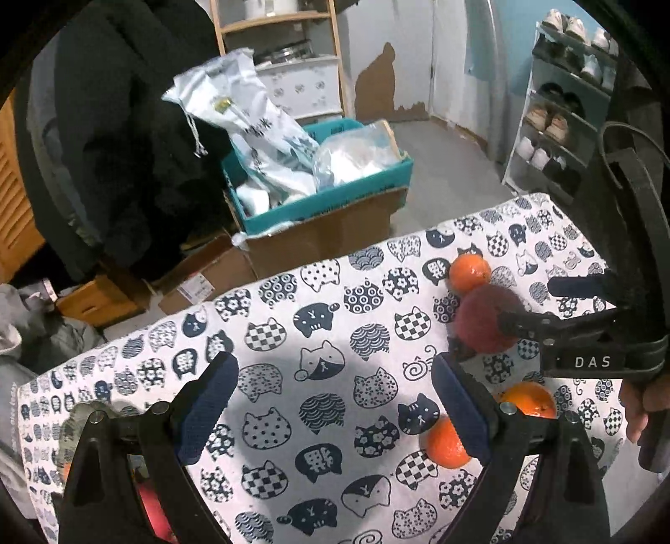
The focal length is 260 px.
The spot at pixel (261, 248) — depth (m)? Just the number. 0.438
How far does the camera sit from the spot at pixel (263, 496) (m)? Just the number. 0.149
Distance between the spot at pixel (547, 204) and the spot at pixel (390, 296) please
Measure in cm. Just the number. 35.6
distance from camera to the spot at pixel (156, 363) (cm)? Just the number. 22.8
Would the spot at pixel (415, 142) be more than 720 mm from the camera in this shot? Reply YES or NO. YES
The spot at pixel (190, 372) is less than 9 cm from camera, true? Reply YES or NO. NO
